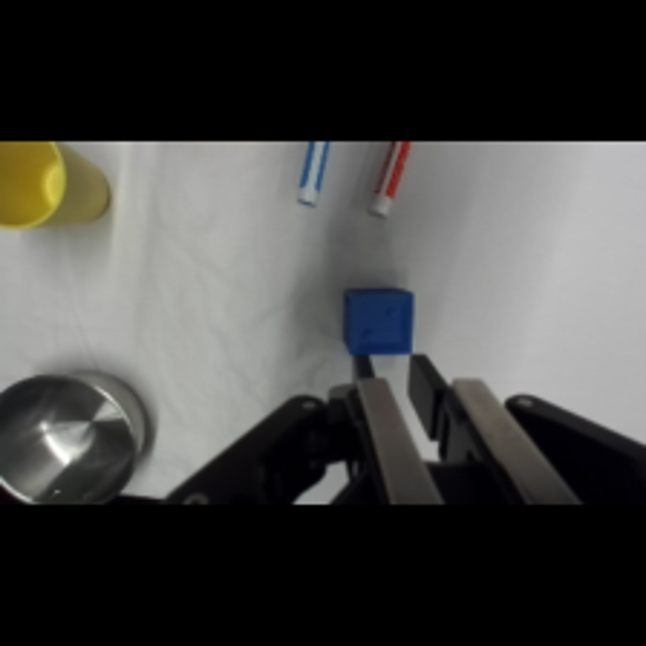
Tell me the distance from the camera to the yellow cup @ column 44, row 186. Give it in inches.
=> 12.2 inches
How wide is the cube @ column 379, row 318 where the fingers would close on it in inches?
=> 2.3 inches
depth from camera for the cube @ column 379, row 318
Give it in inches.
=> 11.9 inches
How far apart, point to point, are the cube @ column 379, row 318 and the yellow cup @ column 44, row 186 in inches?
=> 12.5 inches
